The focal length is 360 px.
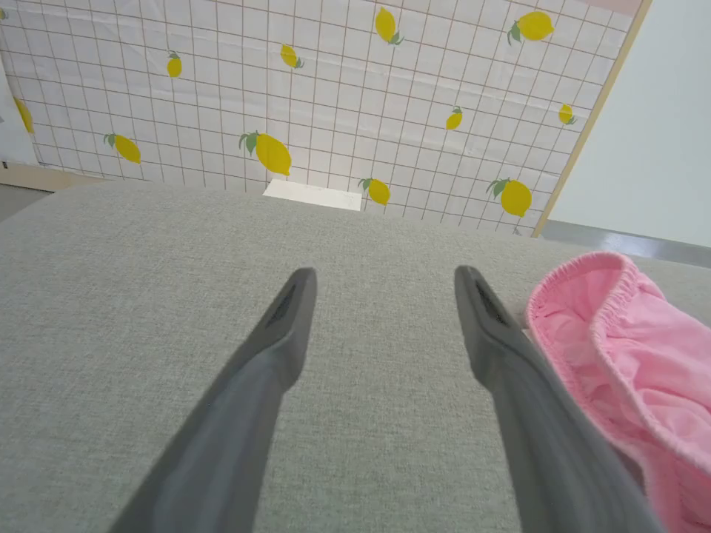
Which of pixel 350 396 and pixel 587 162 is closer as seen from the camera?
pixel 350 396

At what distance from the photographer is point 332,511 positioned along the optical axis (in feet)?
0.501

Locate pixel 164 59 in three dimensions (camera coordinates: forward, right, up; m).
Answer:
(0.727, -0.389, 0.422)

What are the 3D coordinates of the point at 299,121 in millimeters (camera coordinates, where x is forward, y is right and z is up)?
(789, -124, 320)

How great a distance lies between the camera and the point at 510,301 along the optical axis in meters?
0.277

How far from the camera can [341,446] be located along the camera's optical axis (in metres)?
0.174

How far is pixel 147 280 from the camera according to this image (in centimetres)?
24.9

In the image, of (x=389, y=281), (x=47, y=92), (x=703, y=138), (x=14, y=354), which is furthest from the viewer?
(x=703, y=138)

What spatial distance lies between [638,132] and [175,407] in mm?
1200

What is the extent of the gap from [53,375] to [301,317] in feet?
0.571

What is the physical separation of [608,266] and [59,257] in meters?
0.375

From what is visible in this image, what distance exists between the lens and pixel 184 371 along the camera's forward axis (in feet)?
0.644

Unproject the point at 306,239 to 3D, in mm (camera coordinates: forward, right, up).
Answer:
(314, -42, 24)

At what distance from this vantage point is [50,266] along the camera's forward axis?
0.253 metres

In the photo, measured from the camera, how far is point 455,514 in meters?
0.157

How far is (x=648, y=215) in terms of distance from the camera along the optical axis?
3.477 ft

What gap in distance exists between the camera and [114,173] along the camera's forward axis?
88.8cm

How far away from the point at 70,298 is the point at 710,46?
1.295 meters

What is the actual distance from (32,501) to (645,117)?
1.257 metres

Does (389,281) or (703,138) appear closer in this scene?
(389,281)

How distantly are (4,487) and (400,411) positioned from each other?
0.172 meters

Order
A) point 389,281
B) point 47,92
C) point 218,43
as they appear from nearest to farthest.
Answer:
point 389,281 < point 218,43 < point 47,92

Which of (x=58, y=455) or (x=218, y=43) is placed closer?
(x=58, y=455)
